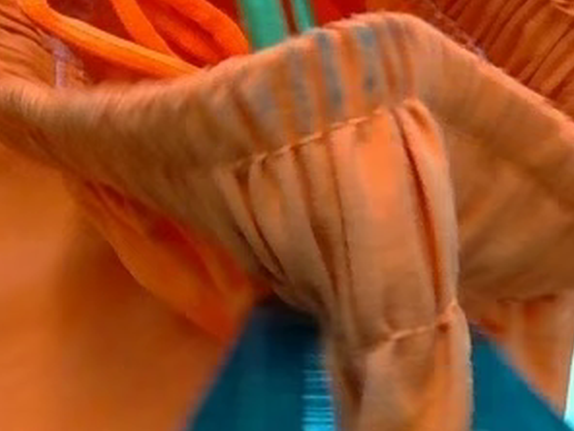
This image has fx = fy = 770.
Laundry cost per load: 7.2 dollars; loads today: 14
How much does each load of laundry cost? 7.2 dollars
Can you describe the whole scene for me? A close-up view shows bunched orange fabric with a gathered, stitched band running across the picture. A dark teal shape sits at the bottom behind a hanging fold, and a bit of green shows at the top. Brighter orange strips or folds are visible at the upper left, and parts of the image are blurry.
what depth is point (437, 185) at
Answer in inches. 2.6 in
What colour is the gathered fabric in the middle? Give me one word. Orange
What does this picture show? It shows a close-up of gathered orange fabric with visible stitching, with a dark teal shape below it.
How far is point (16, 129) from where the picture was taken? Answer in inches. 3.7 in
